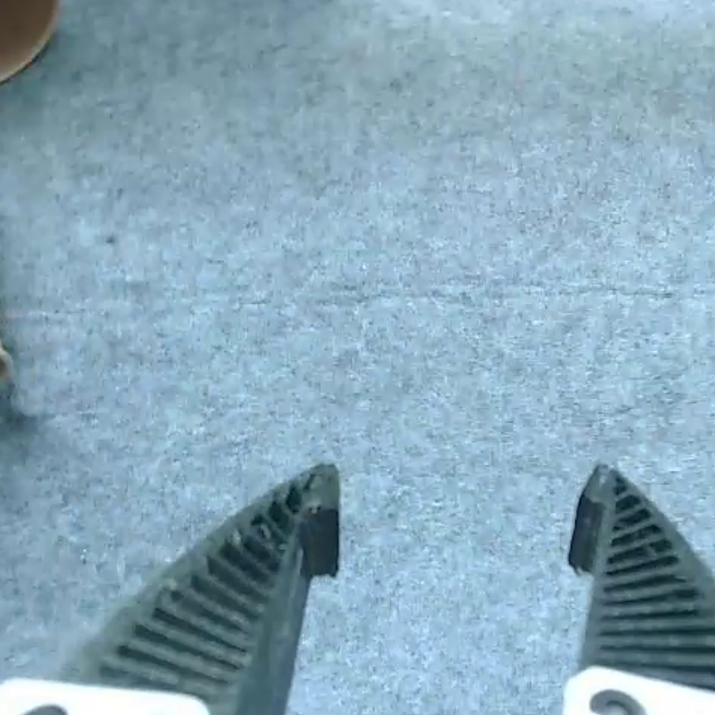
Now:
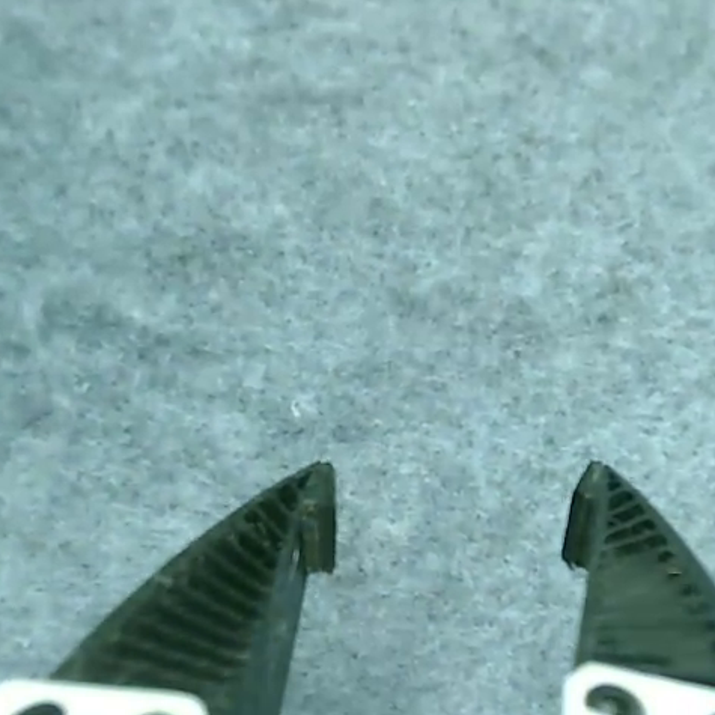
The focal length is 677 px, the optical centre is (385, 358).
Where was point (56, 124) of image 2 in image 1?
[123, 479]
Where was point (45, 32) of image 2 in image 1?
[115, 441]
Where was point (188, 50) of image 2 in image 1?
[178, 435]
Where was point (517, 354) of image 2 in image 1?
[352, 541]
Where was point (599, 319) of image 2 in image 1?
[389, 516]
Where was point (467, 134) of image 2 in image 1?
[309, 444]
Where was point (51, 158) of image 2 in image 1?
[123, 495]
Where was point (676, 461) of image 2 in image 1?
[443, 579]
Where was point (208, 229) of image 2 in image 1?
[196, 512]
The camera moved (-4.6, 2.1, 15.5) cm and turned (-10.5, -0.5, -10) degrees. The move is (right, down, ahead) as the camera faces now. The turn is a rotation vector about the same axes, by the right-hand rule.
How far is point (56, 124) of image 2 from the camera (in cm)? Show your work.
In image 1: (123, 479)
Lens distortion: small
With the camera's turn undone = (123, 479) rotated by (10.5, 0.5, 10) degrees = (126, 308)
Shift in y = 308 - 124 = 184 px
Pixels from centre = 308 - 358 = -50 px
Depth = (focal length × move down - pixels from centre × move ahead) / shift = (677 × 2.1 - (-50) × 15.5) / 184 = (1421.7 - (-775)) / 184 = 2196.7 / 184 = 11.9 cm
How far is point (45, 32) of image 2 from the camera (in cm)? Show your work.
In image 1: (115, 441)
Lens distortion: small
With the camera's turn undone = (115, 441) rotated by (10.5, 0.5, 10) degrees = (122, 270)
Shift in y = 270 - 32 = 238 px
Pixels from centre = 270 - 358 = -88 px
Depth = (focal length × move down - pixels from centre × move ahead) / shift = (677 × 2.1 - (-88) × 15.5) / 238 = (1421.7 - (-1364)) / 238 = 2785.7 / 238 = 11.7 cm
